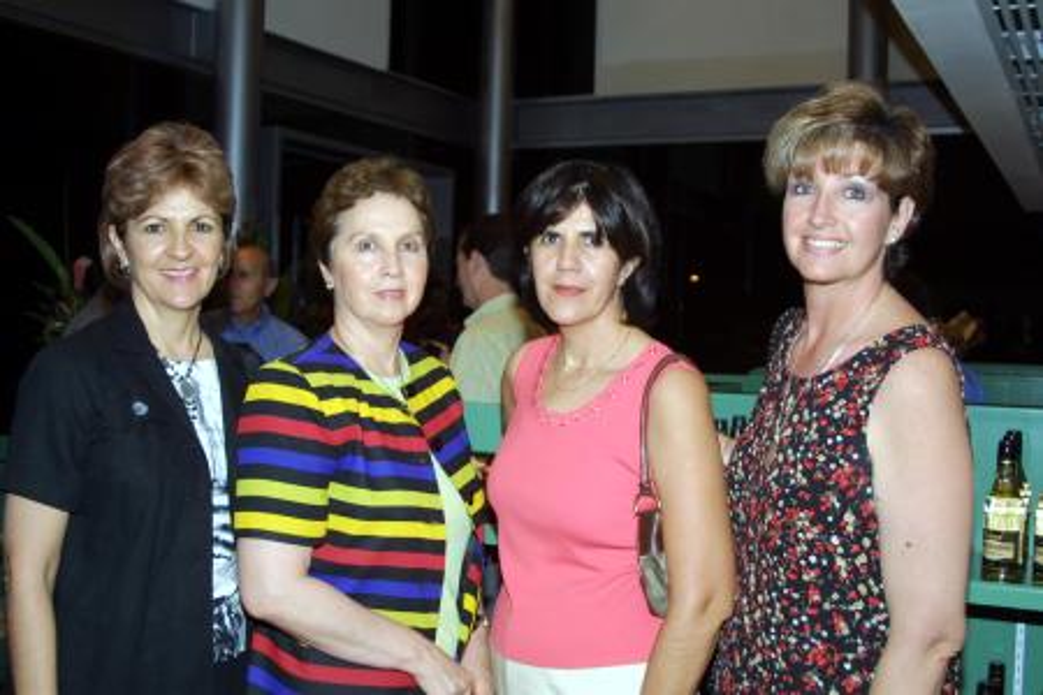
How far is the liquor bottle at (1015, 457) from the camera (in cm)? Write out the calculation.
Edges: (1007, 431), (1025, 561)
True size ~ 32.4 cm
Apparent size = sqrt((1025 - 1007)**2 + (561 - 431)**2) = 131 px
Focal length ~ 1110 px
Distance from the camera = focal length * true size / apparent size = 1110 * 32.4 / 131 = 274.5 cm
